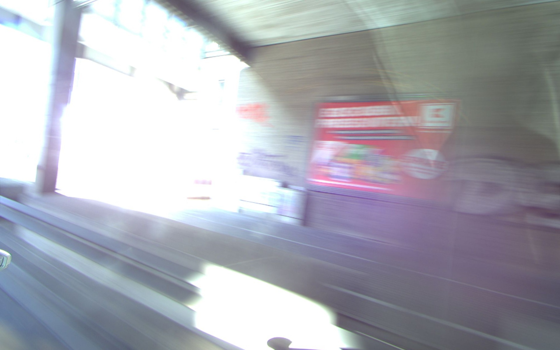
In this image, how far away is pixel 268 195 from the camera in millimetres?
9442

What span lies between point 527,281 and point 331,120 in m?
5.91

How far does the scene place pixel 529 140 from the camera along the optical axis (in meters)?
6.54

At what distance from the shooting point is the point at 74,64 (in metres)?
5.23

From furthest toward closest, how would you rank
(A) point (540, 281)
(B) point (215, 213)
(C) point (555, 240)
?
(B) point (215, 213), (C) point (555, 240), (A) point (540, 281)

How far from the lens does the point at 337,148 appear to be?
28.7 ft

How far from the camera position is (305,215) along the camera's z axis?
9.13m

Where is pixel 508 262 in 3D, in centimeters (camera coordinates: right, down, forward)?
(514, 173, 652)

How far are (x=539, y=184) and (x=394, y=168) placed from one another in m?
3.06

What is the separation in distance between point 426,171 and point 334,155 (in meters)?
6.90

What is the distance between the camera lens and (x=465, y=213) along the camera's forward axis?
1809mm

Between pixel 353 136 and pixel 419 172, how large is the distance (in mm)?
6739

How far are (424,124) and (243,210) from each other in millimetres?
8427

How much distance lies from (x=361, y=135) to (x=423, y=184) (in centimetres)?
668

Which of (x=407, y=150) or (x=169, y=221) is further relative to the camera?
(x=407, y=150)

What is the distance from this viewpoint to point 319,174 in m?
8.99

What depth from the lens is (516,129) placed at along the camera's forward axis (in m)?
6.68

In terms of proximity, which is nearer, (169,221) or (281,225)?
(169,221)

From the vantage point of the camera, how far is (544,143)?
21.0 feet

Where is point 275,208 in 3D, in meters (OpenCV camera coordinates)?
(-0.18, 0.79, 9.38)

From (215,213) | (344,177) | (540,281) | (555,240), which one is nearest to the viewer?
(540,281)

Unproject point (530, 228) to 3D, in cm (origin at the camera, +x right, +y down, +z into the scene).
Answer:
(554, 97, 638)

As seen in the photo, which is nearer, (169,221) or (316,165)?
(169,221)
